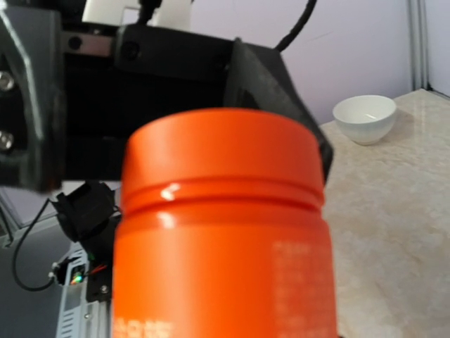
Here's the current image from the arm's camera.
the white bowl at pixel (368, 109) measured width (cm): 11
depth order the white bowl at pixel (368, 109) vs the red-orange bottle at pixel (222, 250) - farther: white bowl
